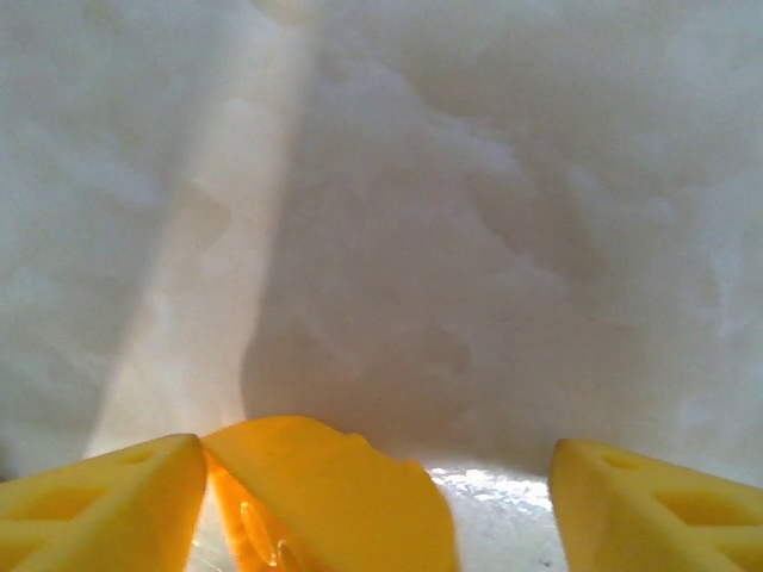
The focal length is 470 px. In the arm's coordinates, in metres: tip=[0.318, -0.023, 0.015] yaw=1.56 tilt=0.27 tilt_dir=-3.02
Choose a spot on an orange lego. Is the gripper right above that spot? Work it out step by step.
Orange lego: pixel (321, 489)
Spot straight below the gripper: (377, 461)
Gap right in the image ≈ -0.010 m
Gap up in the image ≈ 0.002 m
Image right, in the arm's axes = (cos(yaw), sin(yaw)) = (cos(1.56), sin(1.56)) = (0.011, 1.000)
Image up, in the arm's axes = (-sin(yaw), cos(yaw)) = (-1.000, 0.011)
Move = gap right × image right + gap up × image up = -0.010 × (0.011, 1.000) + 0.002 × (-1.000, 0.011) = (-0.002, -0.010) m
Target = tip + move = (0.318, -0.023) + (-0.002, -0.010) = (0.316, -0.033) m
Distance to move = √((-0.002)² + (-0.010)²) = 0.010 m
Lined up (within 0.02 m)? 0.010 < 0.02, so yes
